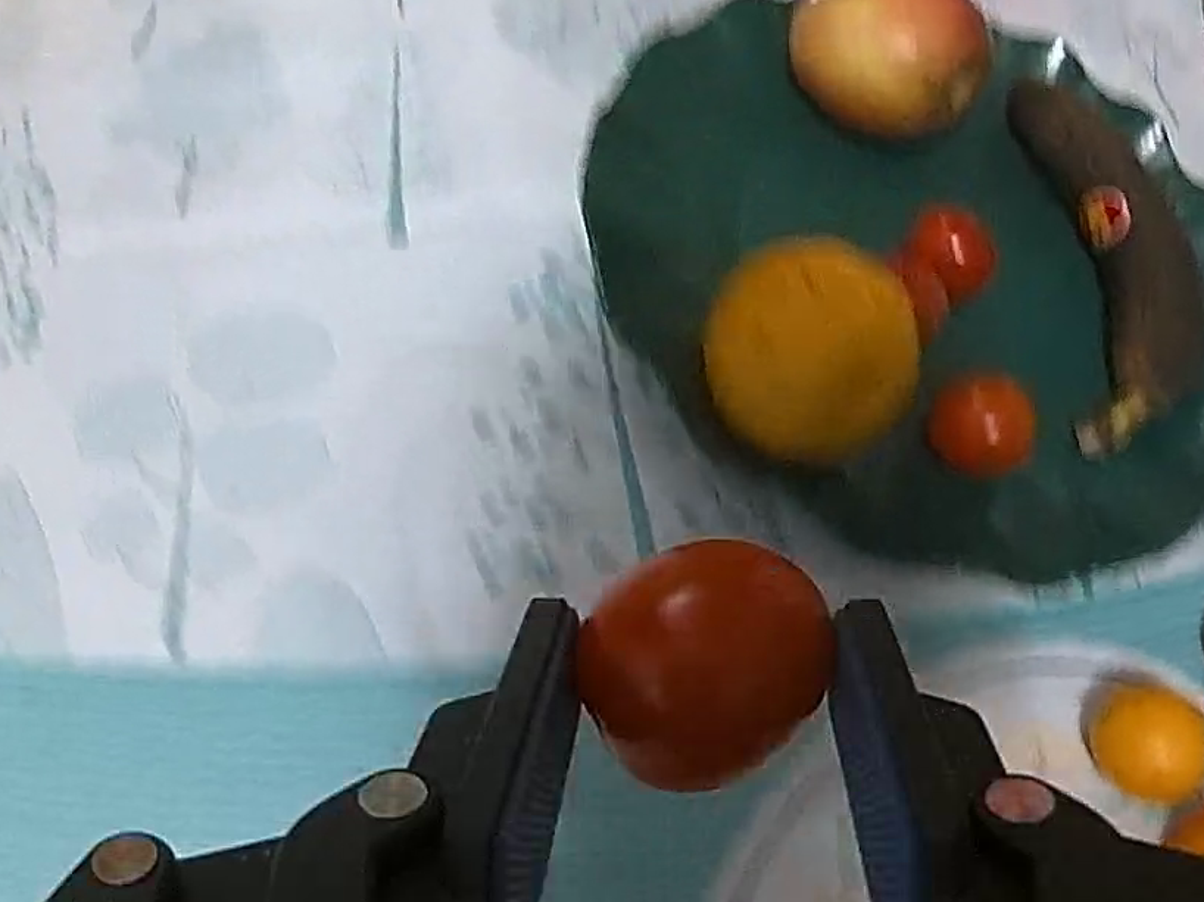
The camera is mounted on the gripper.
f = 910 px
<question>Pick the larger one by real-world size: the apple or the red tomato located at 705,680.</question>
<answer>apple</answer>
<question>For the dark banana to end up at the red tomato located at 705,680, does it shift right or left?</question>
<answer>left</answer>
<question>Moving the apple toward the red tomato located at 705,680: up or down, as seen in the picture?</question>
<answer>down</answer>
